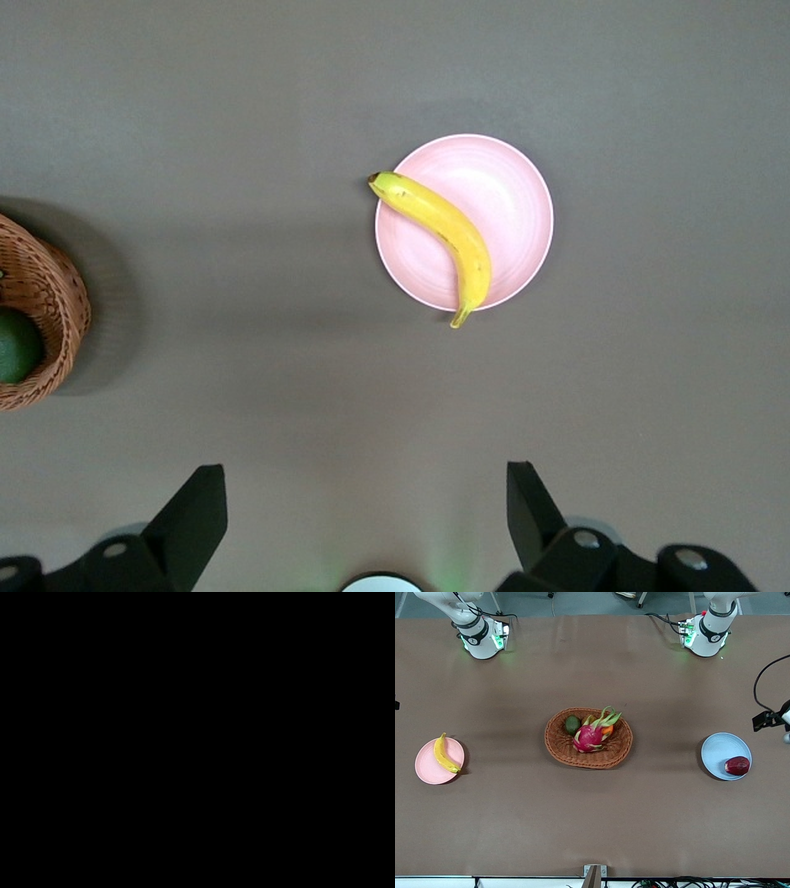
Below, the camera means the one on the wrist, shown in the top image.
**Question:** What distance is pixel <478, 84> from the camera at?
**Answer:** Measured from the camera, pixel <478, 84> is 51.4 cm away.

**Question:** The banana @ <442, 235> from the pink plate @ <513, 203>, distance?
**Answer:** The distance from the banana @ <442, 235> to the pink plate @ <513, 203> is 9.3 cm.

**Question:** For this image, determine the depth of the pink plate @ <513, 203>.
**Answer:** The z-distance from the camera to the pink plate @ <513, 203> is 53.9 cm.

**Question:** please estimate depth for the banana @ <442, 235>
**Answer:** In this image, the depth of the banana @ <442, 235> is roughly 51.7 cm.

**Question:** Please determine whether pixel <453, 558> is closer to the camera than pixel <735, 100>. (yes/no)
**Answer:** No

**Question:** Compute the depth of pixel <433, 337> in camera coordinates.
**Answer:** The camera is separated from pixel <433, 337> by 59.2 cm.

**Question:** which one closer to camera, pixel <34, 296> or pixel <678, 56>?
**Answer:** When pixel <34, 296> and pixel <678, 56> are compared by distance to the camera, the closer is pixel <678, 56>.

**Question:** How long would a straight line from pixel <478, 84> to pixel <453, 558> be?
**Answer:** The 3D distance between pixel <478, 84> and pixel <453, 558> comes to 62.7 cm.

